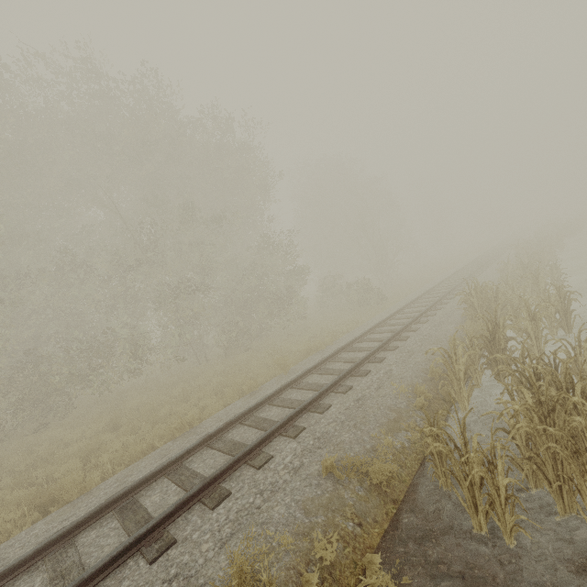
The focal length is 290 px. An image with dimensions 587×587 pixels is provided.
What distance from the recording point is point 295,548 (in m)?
3.85

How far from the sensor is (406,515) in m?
4.57

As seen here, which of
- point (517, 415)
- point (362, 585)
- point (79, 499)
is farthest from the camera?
point (79, 499)

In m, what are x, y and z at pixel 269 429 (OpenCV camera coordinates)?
(-0.53, 2.95, 6.36)

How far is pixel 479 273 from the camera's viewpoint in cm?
1966

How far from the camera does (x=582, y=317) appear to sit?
33.8 feet

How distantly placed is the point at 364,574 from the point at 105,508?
465 cm

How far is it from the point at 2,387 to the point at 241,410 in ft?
42.3

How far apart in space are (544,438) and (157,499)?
251 inches

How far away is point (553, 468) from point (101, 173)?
67.8 ft

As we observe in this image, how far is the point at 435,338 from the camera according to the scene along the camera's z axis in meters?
10.2

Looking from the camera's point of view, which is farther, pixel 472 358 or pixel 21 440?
pixel 21 440

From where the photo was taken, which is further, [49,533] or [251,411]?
[251,411]

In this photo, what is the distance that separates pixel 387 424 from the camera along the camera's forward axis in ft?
20.2

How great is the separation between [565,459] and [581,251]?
89.4ft

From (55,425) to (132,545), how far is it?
12.9m

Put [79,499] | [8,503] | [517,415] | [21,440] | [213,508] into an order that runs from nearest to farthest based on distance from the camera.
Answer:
[517,415], [213,508], [79,499], [8,503], [21,440]

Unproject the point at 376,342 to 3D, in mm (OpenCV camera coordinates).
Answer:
(3142, 1857, 11109)

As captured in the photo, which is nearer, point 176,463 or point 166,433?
point 176,463

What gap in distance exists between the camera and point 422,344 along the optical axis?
9977mm

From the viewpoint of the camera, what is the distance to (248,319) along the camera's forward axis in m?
19.3

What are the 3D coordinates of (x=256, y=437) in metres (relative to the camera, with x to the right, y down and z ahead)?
(-0.84, 3.27, 6.64)
